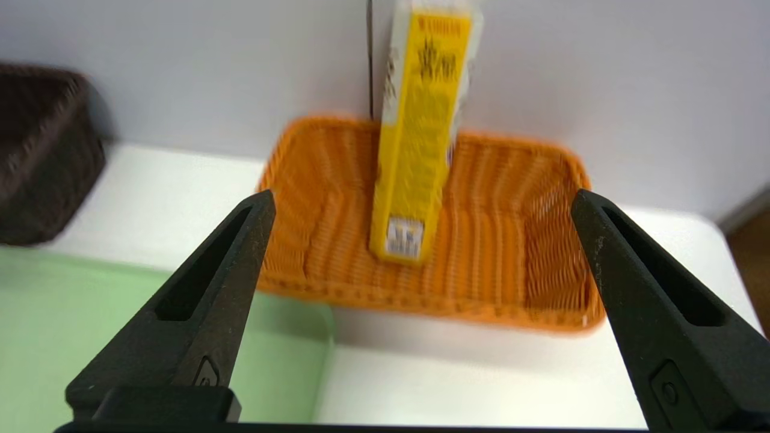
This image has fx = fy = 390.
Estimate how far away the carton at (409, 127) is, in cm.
29.8
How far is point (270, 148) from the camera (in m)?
0.47
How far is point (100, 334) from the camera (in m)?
0.36
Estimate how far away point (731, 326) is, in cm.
7.1
